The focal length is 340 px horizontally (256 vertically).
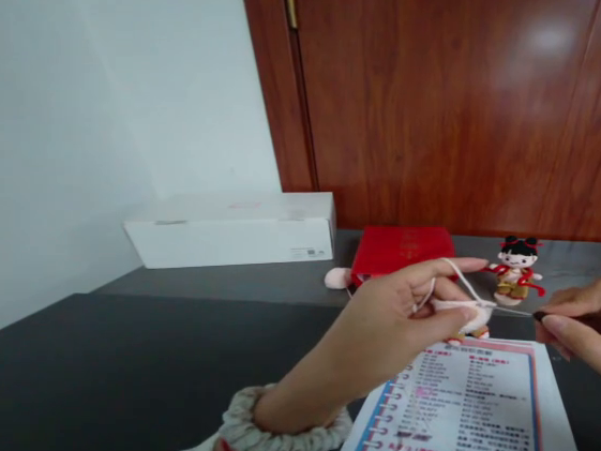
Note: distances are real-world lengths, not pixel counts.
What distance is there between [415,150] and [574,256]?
53.1cm

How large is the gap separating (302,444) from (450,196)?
778 mm

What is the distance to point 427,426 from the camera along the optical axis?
1.035 feet

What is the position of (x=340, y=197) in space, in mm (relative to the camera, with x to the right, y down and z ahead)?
(99, -99, 947)

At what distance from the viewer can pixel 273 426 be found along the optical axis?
17.9 cm

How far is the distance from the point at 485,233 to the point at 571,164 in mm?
313

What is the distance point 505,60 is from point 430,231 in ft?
1.626

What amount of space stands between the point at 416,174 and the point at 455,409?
2.224 ft

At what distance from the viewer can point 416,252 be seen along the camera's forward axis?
0.587 meters

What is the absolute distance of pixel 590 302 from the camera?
12.7 cm

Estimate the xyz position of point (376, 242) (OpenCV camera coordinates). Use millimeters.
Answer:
(132, 39, 633)

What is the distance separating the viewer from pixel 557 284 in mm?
543

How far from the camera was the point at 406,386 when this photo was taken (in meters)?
0.372

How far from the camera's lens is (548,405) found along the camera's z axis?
293mm

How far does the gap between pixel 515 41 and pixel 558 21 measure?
0.087 m

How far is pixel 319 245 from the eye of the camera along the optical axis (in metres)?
0.739

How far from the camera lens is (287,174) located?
3.082 feet

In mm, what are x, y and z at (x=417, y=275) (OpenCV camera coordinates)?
(65, 39, 193)
